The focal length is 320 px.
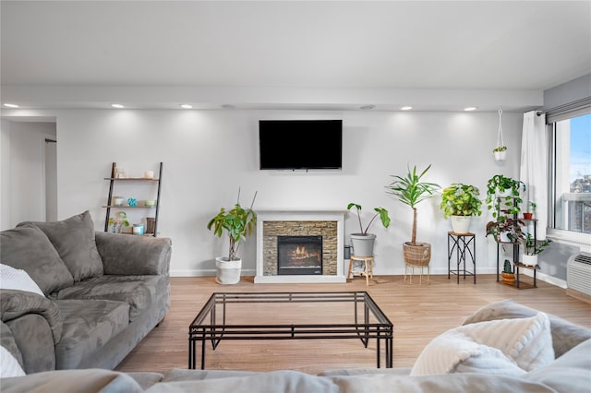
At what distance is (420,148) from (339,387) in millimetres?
4631

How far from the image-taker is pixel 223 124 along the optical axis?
15.1 ft

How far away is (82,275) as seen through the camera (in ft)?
8.31

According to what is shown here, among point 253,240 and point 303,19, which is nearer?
point 303,19

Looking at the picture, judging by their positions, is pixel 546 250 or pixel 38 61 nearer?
pixel 38 61

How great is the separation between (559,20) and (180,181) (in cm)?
446

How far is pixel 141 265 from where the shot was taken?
8.99 ft

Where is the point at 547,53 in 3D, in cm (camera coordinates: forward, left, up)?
(320, -252, 144)

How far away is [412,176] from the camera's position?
4.62 metres

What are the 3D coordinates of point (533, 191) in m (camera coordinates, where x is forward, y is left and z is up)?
(4.36, -3.23, 0.07)

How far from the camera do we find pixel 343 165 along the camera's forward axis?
4.66 m

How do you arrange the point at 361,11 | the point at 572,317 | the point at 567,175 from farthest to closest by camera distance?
the point at 567,175 > the point at 572,317 > the point at 361,11

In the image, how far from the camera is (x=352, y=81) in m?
3.98

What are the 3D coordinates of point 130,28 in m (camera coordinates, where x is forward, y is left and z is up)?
(2.69, 1.39, 1.42)

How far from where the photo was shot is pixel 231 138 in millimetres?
4625

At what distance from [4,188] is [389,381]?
265 inches

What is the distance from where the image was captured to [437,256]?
4.71m

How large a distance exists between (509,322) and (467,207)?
3.81 m

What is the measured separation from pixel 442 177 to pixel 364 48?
8.23 ft

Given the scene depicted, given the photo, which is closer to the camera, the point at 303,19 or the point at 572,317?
the point at 303,19

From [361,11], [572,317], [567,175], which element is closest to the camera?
[361,11]

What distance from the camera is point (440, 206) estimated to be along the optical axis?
452 centimetres

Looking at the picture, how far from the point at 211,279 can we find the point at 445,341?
156 inches
